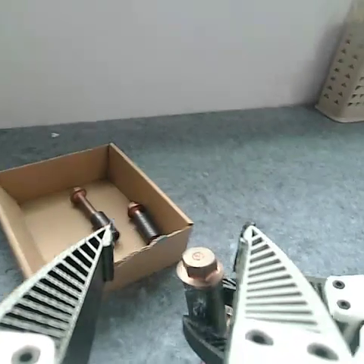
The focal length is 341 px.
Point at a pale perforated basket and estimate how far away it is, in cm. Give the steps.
Position in the image: (352, 68)
Opposite edges: (345, 20), (345, 122)
Span in the image = 122 - 20 = 102 px
Real span ~ 16.8 cm
Depth = focal length * real span / span in the image = 341 * 16.8 / 102 = 56.2 cm
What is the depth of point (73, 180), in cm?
40.8
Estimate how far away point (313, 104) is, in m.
0.654
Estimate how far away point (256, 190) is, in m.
0.440
